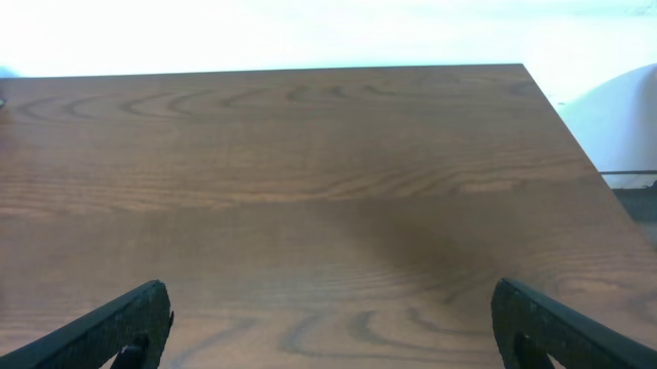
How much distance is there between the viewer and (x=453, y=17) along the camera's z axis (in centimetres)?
68.5

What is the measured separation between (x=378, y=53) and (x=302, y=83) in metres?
0.185

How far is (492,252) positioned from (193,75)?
0.671 metres

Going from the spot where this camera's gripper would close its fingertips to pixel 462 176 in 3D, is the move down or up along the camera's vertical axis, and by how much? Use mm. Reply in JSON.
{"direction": "up", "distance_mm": 46}

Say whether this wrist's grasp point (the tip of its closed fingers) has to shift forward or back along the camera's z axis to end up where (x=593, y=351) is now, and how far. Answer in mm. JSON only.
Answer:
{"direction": "back", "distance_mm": 35}

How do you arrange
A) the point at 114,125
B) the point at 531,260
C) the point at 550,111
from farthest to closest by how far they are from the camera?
the point at 550,111 > the point at 114,125 > the point at 531,260

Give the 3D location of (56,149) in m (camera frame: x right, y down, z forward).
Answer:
(-0.480, -0.061, 0.589)

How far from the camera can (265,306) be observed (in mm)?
447

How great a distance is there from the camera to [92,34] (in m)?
0.670

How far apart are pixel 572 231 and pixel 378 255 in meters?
0.321

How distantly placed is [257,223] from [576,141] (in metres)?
0.622

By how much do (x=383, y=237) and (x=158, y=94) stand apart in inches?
20.95

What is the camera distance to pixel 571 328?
0.065 meters

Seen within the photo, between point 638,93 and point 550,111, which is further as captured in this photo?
point 638,93

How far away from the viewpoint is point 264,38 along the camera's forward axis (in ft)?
2.274

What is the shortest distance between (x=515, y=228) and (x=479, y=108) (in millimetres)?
278

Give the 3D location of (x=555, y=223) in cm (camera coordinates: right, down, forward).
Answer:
(37.3, 6.6, 53.5)

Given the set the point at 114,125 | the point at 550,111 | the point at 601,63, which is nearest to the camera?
the point at 114,125

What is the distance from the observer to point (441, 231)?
0.521m

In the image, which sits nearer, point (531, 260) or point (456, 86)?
point (531, 260)

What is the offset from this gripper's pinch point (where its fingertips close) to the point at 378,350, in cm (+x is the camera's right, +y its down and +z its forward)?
(6.7, 17.8, 32.7)

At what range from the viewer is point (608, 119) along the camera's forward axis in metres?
0.954

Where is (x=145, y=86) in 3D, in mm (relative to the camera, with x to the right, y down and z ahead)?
(-377, -202, 692)

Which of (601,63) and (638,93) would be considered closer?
(601,63)

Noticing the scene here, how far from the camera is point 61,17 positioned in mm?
644

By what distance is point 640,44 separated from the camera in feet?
2.514

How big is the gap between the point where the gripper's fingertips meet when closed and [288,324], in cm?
37.5
